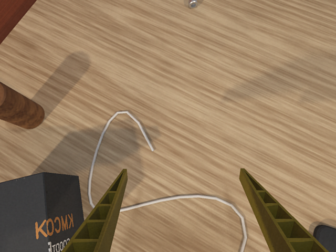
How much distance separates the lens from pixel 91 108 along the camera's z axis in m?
0.274

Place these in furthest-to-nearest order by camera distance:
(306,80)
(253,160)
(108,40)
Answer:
(108,40) > (306,80) > (253,160)

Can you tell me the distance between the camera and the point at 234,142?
0.255 metres

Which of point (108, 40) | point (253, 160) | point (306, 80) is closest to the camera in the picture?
point (253, 160)

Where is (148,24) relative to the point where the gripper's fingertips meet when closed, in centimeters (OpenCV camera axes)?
(-3.7, -17.1, 14.3)

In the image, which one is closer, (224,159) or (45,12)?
(224,159)

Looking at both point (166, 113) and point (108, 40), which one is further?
point (108, 40)

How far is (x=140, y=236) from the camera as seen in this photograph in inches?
9.21

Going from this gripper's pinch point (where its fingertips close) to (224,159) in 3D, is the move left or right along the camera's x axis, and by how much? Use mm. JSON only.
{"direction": "right", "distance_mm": 52}

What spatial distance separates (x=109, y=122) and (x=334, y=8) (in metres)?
0.326

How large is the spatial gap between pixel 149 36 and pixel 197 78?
88 millimetres

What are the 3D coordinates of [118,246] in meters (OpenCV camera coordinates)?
(-0.051, 0.125, 0.232)

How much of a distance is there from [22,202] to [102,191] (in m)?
0.081

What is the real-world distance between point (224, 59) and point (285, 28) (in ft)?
0.299

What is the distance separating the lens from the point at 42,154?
26.2 cm

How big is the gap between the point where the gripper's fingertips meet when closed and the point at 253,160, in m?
0.123

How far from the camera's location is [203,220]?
235 mm

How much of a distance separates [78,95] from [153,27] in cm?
13.3

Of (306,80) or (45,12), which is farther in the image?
(45,12)

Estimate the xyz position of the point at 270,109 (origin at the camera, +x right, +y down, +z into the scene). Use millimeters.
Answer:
(120, -19, 263)

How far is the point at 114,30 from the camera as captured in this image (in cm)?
30.3

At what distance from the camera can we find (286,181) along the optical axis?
0.241m

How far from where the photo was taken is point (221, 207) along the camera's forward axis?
237 millimetres

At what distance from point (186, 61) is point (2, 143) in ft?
0.799

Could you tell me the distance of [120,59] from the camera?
0.290m

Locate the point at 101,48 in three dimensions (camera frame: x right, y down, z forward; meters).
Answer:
(-0.087, -0.101, 0.296)
